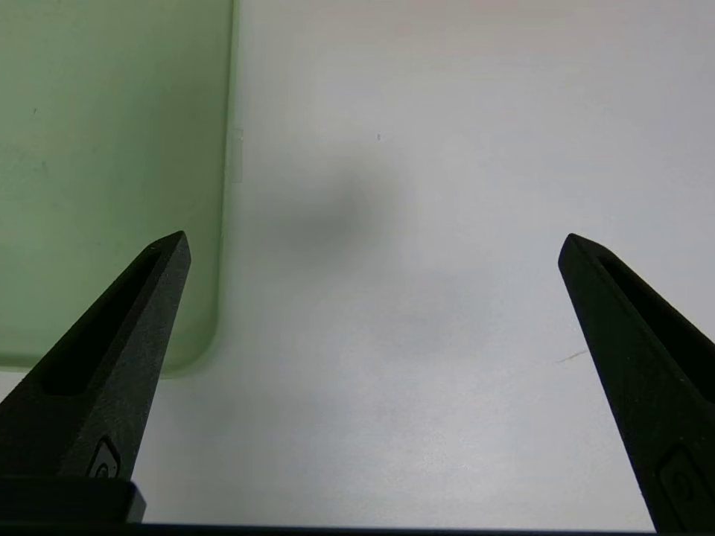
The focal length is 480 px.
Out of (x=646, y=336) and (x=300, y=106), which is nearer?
(x=646, y=336)

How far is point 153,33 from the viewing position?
27.1 cm

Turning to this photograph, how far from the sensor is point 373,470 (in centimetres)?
27.0

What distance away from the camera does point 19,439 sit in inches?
2.34

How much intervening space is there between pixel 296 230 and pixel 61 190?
0.136 meters

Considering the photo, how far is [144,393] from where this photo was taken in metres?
0.086

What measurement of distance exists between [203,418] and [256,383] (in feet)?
0.117

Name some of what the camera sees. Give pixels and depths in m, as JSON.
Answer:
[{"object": "table", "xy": [446, 185], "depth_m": 0.278}]

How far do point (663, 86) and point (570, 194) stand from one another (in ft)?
0.275

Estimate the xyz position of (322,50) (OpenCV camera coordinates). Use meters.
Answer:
(-0.021, -0.125, 0.277)

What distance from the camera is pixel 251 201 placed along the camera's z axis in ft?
0.891

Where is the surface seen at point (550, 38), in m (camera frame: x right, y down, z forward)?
(0.111, -0.133, 0.285)

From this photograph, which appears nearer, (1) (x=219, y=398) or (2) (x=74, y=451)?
(2) (x=74, y=451)

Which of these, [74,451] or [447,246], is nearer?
[74,451]

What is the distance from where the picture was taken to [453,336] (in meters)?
0.275

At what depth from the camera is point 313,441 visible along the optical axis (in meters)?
0.269

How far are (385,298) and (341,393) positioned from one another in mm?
58

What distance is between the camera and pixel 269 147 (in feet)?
0.897
